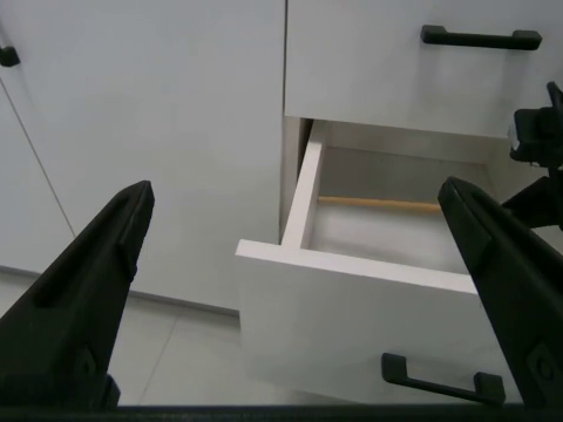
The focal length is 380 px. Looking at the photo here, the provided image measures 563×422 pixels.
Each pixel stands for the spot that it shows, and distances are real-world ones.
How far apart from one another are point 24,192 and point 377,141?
23.90 inches

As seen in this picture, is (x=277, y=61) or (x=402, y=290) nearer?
(x=402, y=290)

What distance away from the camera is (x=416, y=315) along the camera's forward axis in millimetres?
312

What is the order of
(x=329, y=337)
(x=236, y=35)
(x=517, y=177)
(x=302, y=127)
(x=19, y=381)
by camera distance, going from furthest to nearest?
(x=517, y=177) > (x=302, y=127) > (x=236, y=35) > (x=329, y=337) > (x=19, y=381)

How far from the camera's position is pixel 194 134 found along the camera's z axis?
0.495m

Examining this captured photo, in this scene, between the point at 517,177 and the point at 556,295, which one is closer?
the point at 556,295

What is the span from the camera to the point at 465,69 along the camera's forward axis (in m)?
0.394

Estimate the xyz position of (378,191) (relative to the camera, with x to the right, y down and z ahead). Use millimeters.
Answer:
(155, -31, 623)

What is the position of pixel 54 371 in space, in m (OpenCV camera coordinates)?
(-0.041, 0.029, 0.067)

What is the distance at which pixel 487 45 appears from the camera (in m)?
0.358

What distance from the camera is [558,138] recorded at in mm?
306

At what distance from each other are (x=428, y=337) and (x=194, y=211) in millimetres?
375

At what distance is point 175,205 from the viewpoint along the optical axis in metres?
0.578

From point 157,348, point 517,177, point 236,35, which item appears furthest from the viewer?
point 157,348

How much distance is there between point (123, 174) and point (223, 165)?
0.159m

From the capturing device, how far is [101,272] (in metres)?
0.089

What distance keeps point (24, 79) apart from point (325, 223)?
44.9 centimetres

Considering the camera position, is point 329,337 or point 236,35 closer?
point 329,337

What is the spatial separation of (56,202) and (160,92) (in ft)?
0.995

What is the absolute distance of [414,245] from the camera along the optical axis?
54.3 centimetres

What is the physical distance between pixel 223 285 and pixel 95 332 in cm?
60.0

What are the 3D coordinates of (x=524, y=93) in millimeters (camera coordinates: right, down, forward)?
(249, -121, 398)

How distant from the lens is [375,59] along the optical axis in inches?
15.83
